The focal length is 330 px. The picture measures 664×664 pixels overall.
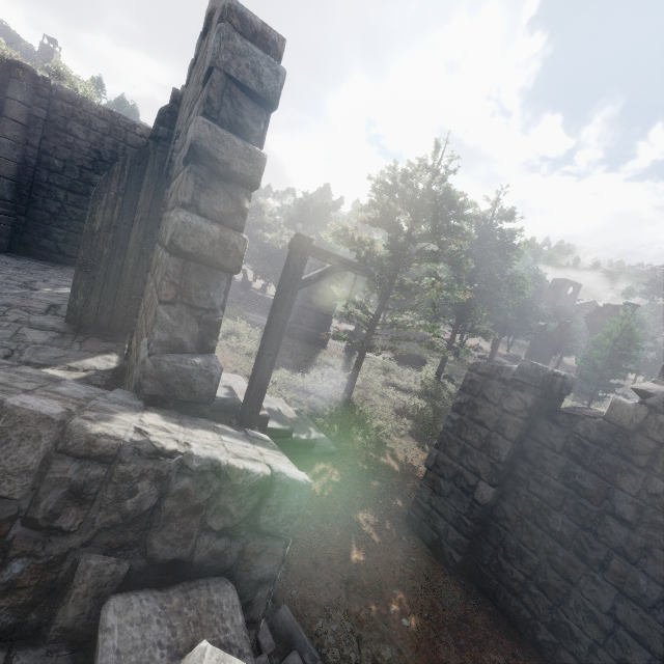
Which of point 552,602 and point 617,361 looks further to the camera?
point 617,361

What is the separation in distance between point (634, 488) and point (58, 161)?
17901 mm

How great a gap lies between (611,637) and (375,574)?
3304mm

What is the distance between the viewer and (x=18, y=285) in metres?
8.05

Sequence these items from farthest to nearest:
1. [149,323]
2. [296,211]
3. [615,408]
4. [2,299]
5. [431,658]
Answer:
[296,211] > [2,299] > [615,408] > [431,658] > [149,323]

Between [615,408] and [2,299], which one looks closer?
[615,408]

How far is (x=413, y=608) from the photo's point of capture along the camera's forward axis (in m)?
5.21

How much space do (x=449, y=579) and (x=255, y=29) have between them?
875cm

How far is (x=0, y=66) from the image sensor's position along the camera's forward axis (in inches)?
404

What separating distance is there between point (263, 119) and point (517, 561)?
7.68 m

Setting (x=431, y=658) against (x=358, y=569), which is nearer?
(x=431, y=658)

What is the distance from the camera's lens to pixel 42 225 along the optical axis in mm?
12164

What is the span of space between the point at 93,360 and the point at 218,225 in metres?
3.86

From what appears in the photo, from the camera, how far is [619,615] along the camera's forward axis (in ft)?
15.0

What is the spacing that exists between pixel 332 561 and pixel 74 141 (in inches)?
613

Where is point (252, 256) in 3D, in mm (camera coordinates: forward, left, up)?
(30234, 7228, 6850)

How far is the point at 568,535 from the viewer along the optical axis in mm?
5176

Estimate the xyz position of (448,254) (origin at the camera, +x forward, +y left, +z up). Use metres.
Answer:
(11.84, -4.16, 2.76)

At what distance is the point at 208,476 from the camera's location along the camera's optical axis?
2279 millimetres

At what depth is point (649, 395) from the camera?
482 cm

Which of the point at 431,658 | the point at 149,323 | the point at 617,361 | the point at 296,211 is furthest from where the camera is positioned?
the point at 296,211

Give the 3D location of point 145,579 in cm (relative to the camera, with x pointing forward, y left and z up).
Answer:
(211, 119, -158)

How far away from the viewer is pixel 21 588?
1861mm
